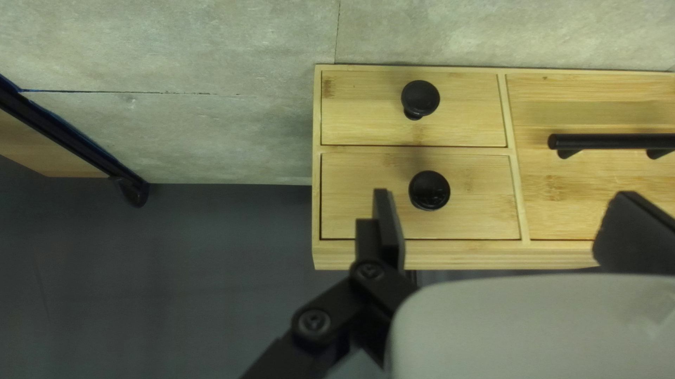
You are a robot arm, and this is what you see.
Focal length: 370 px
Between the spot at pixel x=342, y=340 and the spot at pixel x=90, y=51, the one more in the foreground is the spot at pixel x=342, y=340.
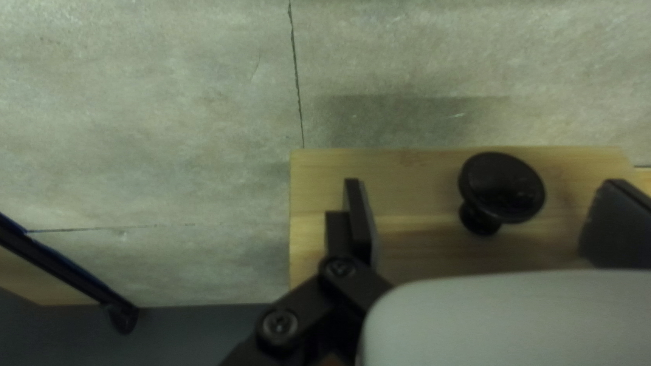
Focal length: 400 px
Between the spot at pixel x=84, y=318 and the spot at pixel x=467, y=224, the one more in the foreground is the spot at pixel x=467, y=224.
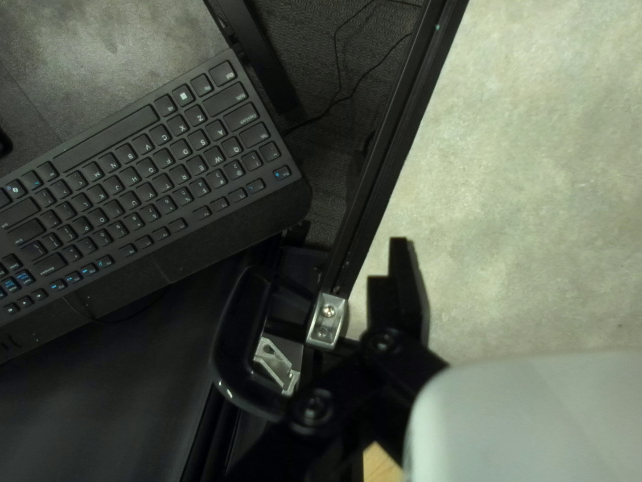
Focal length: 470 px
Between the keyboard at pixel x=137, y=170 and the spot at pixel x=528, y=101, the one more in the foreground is the spot at pixel x=528, y=101.
